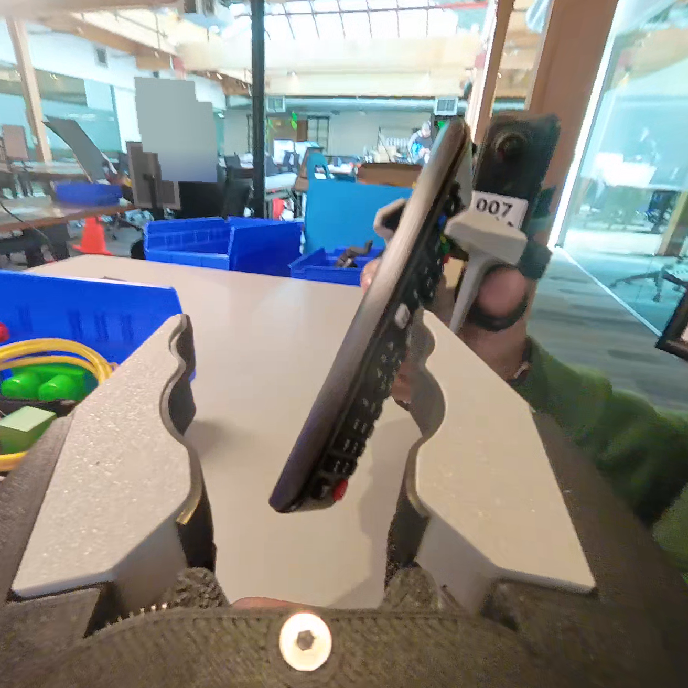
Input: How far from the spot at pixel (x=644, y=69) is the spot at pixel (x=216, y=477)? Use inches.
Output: Around 222.7 inches.
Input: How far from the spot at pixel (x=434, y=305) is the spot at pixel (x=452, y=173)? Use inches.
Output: Around 4.0 inches.
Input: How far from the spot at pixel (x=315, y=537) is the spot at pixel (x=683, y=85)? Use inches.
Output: Around 196.3 inches.
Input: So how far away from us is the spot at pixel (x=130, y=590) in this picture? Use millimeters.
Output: About 60 millimeters from the camera.
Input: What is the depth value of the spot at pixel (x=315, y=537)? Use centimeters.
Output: About 24.1 centimeters.
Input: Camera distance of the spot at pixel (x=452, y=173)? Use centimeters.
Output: Estimated at 16.9 centimeters.
